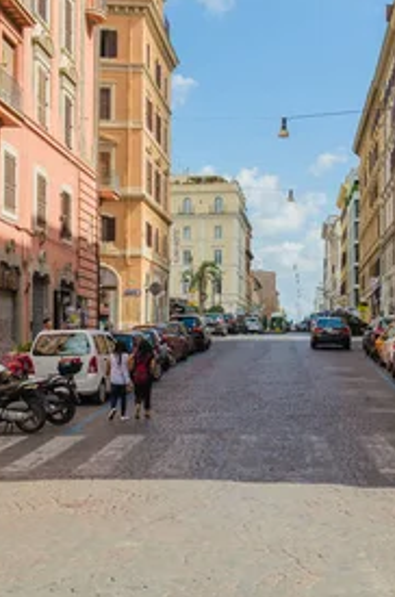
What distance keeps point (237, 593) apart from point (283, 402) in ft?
54.3

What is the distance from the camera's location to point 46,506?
11.8 meters

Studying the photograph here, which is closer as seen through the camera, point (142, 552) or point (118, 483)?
point (142, 552)

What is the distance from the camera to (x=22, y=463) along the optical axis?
15626 millimetres

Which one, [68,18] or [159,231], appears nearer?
[68,18]

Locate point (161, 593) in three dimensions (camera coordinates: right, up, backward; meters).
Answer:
(-0.24, -1.96, -8.03)

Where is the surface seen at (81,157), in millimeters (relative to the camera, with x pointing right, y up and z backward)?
(-4373, 5317, -44277)

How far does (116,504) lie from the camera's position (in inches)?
470

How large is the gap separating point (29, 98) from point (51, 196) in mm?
4136

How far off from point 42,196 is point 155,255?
2928 centimetres

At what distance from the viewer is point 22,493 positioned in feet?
42.0

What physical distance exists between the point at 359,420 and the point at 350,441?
3.36m

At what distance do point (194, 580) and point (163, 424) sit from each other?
38.9 ft

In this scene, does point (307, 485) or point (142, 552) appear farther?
point (307, 485)

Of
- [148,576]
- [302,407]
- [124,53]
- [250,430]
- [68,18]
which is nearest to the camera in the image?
[148,576]

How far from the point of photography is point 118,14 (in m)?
62.1

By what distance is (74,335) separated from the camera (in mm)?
25383

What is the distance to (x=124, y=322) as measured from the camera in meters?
62.2

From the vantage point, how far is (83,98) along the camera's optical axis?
44544mm

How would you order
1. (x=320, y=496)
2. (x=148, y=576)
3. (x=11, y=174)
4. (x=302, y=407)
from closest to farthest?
(x=148, y=576) → (x=320, y=496) → (x=302, y=407) → (x=11, y=174)

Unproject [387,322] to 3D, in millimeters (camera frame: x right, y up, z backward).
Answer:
(6842, -849, -42536)

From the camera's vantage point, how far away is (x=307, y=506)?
1176cm

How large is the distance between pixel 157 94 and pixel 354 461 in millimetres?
54496
